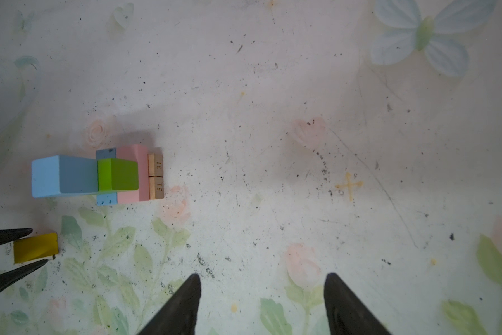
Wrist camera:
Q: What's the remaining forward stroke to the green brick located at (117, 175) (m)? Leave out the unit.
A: 0.103
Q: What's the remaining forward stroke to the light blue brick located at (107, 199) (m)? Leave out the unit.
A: 0.118
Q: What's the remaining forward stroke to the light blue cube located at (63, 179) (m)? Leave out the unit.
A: 0.076
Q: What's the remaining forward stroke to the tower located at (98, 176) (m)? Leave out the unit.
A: 0.099
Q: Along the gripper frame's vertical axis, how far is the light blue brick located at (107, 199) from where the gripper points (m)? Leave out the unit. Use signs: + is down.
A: 0.029
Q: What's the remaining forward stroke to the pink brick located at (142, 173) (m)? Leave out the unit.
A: 0.130
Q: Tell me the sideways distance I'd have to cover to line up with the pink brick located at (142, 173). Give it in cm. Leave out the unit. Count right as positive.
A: -13.2
